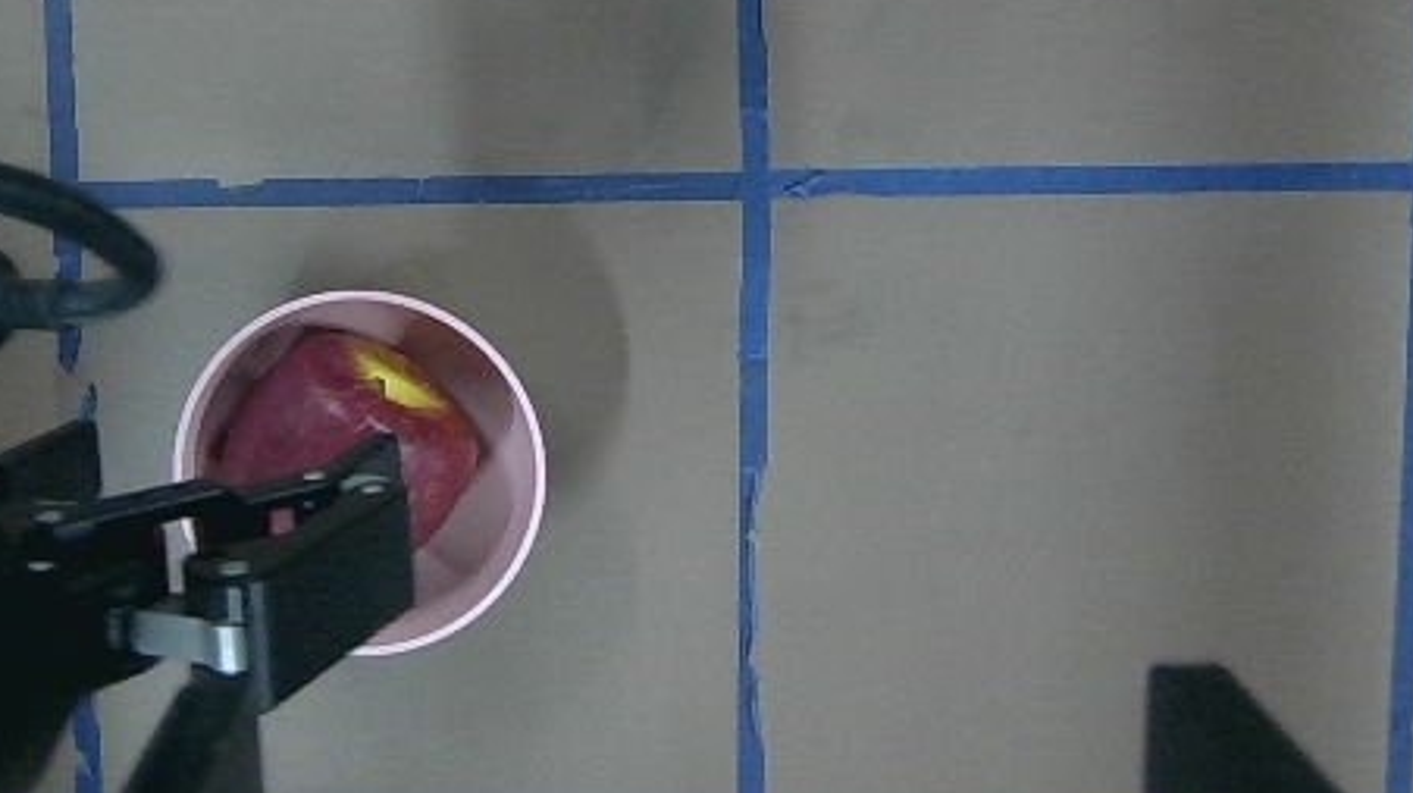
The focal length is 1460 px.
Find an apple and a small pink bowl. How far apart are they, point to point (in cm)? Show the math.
Apple: pixel (339, 390), depth ≈ 48.5 cm
Small pink bowl: pixel (471, 556), depth ≈ 52.1 cm
Difference across the image ≈ 7.7 cm
Depth difference = 52.1 - 48.5 = 3.6 cm
Straight-line distance = √(difference across the image² + depth difference²) = √(7.7² + 3.6²) = 8.5 cm
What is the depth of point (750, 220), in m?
0.51
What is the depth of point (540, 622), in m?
0.53
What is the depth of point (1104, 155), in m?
0.51
